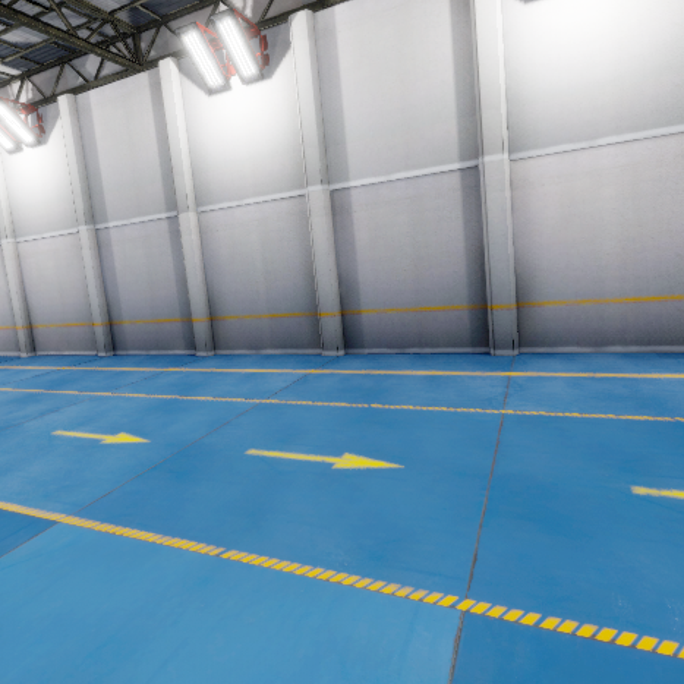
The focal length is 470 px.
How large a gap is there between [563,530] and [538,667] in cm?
143

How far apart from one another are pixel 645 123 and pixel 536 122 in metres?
1.82

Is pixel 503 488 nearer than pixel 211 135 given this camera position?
Yes

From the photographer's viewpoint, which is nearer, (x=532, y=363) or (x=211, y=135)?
(x=532, y=363)

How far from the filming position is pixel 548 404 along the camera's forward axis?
696cm

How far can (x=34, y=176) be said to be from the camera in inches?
577

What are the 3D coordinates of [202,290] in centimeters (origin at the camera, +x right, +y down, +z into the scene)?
(-388, -146, 1280)

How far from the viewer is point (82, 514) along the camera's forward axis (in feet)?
16.1

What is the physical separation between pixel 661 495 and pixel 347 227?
27.1ft

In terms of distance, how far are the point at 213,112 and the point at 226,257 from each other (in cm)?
377

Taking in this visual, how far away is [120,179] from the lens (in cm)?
1333

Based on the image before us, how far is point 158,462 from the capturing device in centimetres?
609

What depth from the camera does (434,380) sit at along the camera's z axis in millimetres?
8736

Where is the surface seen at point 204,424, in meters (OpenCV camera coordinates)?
(-2.19, 1.27, 7.42)

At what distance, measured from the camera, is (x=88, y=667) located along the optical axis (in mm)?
3026

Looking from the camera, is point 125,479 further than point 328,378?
No

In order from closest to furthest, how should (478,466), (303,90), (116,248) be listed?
(478,466), (303,90), (116,248)

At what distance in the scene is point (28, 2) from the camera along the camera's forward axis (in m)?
10.3

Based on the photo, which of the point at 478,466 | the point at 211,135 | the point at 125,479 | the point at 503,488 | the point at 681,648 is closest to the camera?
the point at 681,648

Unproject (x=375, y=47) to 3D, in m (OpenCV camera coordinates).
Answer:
(0.73, -6.49, 9.95)

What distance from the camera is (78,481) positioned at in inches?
226

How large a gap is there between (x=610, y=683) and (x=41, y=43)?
17072 mm

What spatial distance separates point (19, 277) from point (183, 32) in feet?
34.5
